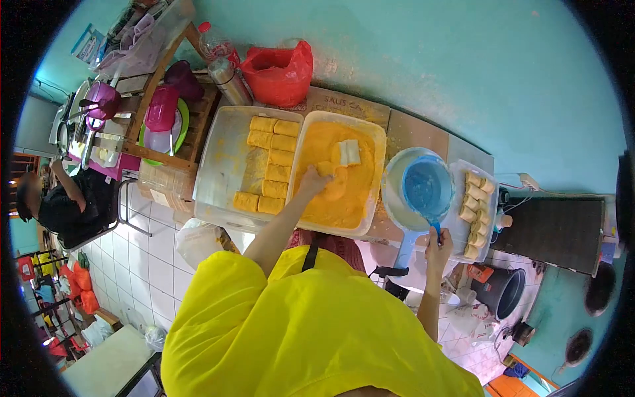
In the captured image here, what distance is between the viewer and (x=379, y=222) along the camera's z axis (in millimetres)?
633

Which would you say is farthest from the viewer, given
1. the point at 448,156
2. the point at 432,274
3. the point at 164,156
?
the point at 448,156

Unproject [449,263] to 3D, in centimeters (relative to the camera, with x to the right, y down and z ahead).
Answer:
(62.8, 30.6, 82.6)

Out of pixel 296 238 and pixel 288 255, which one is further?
pixel 296 238

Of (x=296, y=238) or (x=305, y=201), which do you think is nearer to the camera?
(x=305, y=201)

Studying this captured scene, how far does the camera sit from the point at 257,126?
0.581 m

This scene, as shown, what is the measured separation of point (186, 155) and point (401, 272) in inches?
29.40

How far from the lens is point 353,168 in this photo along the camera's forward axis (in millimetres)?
590

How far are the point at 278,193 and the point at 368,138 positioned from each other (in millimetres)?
320

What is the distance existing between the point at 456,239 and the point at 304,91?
778 millimetres

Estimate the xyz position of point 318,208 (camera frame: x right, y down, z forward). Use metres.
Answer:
(-0.009, 0.020, 0.564)

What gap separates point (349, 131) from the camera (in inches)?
23.07

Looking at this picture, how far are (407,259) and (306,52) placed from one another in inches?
25.05

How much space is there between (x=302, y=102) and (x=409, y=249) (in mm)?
564

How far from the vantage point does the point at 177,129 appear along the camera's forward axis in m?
0.503

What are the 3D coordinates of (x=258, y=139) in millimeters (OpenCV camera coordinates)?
(-191, -187, 573)

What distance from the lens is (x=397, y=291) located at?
49.88 inches

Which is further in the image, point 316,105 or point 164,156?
point 316,105

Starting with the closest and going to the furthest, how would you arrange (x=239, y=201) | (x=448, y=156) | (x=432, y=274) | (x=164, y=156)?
(x=432, y=274) → (x=164, y=156) → (x=239, y=201) → (x=448, y=156)

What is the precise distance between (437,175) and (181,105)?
0.852 metres

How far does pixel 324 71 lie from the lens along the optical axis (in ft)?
1.824

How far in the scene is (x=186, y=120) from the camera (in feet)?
1.638

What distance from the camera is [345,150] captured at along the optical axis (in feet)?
1.868
